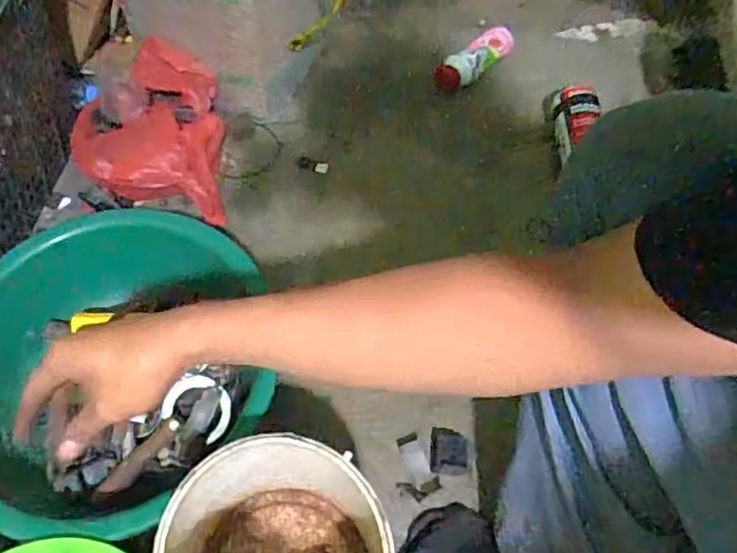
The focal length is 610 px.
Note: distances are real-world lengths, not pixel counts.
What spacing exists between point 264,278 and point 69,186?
32.1cm

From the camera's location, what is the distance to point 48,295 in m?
0.69

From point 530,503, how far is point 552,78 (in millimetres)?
699

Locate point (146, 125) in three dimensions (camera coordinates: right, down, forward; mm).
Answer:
(-324, -220, 840)

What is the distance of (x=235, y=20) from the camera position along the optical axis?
0.77 metres

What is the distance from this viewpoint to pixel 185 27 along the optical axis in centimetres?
81.3

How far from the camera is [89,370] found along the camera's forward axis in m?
0.39

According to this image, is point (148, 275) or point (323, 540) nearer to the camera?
point (323, 540)

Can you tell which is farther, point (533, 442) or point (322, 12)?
point (322, 12)

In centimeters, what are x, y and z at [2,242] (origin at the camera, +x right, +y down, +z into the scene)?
(-45.1, -4.2, 69.1)

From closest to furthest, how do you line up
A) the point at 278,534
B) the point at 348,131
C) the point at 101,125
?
the point at 278,534 < the point at 101,125 < the point at 348,131

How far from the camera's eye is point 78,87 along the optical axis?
0.91m

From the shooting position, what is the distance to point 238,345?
1.274 feet

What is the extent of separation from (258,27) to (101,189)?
12.47 inches

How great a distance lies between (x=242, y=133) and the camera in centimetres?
88.7

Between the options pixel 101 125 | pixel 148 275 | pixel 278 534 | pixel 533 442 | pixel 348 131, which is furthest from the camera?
pixel 348 131

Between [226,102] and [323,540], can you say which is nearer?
[323,540]

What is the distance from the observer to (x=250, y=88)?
2.816 ft

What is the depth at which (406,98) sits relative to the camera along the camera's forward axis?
0.97 metres

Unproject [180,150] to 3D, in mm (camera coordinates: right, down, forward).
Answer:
(-263, -176, 811)

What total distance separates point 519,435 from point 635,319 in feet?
0.91

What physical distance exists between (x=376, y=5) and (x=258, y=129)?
0.30 metres

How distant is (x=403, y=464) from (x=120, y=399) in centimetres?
36.3
